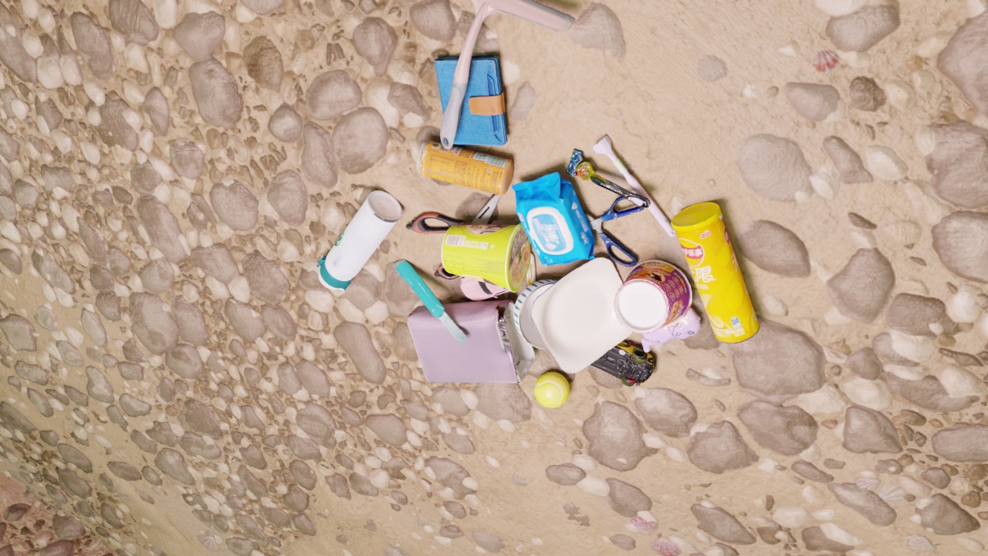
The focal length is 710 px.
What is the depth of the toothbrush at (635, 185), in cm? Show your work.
Opposite edges: (599, 138), (673, 237)
Real span parallel to the image plane ≈ 18.5 cm
Span in pixels = √((673 - 599)² + (237 - 138)²) = 124 px
Depth = focal length × real span / span in pixels = 710 × 18.5 / 124 = 105.9 cm
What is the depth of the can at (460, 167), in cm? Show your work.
Opposite edges: (419, 155), (512, 178)
Real span parallel to the image plane ≈ 15.1 cm
Span in pixels = √((512 - 419)² + (178 - 155)²) = 96 px
Depth = focal length × real span / span in pixels = 710 × 15.1 / 96 = 111.7 cm
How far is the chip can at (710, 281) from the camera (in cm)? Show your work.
Opposite edges: (692, 204), (738, 342)
Real span parallel to the image plane ≈ 21.7 cm
Span in pixels = √((738 - 692)² + (342 - 204)²) = 145 px
Depth = focal length × real span / span in pixels = 710 × 21.7 / 145 = 106.3 cm
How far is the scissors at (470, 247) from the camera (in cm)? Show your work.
Opposite edges: (407, 227), (530, 243)
Real span parallel to the image plane ≈ 21.3 cm
Span in pixels = √((530 - 407)² + (243 - 227)²) = 124 px
Depth = focal length × real span / span in pixels = 710 × 21.3 / 124 = 122.0 cm
